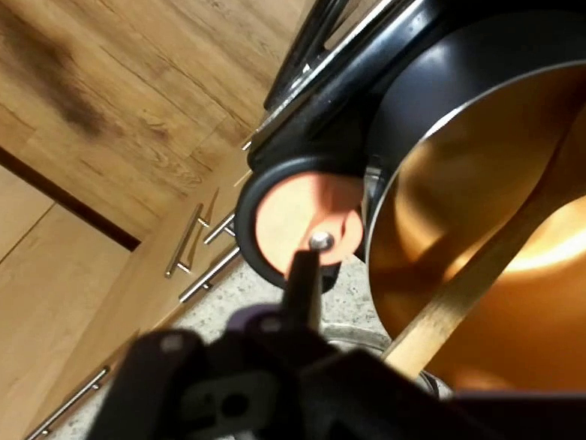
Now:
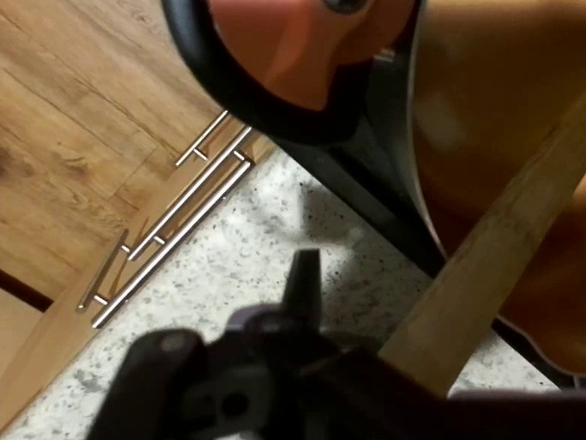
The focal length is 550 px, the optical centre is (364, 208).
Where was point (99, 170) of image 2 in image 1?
[177, 135]
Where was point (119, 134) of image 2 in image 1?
[195, 104]
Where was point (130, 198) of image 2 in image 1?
[203, 160]
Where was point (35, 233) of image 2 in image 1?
[124, 185]
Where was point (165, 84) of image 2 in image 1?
[235, 62]
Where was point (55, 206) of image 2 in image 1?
[141, 163]
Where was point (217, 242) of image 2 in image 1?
hidden
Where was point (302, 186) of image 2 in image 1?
hidden
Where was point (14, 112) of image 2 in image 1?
[108, 82]
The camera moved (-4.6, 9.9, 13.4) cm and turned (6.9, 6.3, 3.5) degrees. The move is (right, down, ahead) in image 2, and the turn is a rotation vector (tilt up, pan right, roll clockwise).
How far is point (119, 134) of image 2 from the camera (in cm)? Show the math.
In image 1: (195, 104)
Lens distortion: small
Without the rotation = (195, 104) rotated by (-6.9, -6.3, -3.5) degrees = (125, 181)
Parallax in y = 181 − 134 = 47 px
Pixels from centre = 181 − 208 = -27 px
Depth = (focal length × move down − pixels from centre × move ahead) / parallax = (550 × 9.9 − (-27) × 13.4) / 47 = (5445 − (-361.8)) / 47 = 5806.8 / 47 = 123.5 cm
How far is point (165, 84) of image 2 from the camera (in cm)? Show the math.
In image 1: (235, 62)
Lens distortion: small
Without the rotation = (235, 62) rotated by (-6.9, -6.3, -3.5) degrees = (166, 137)
Parallax in y = 137 − 84 = 53 px
Pixels from centre = 137 − 208 = -71 px
Depth = (focal length × move down − pixels from centre × move ahead) / parallax = (550 × 9.9 − (-71) × 13.4) / 53 = (5445 − (-951.4)) / 53 = 6396.4 / 53 = 120.7 cm
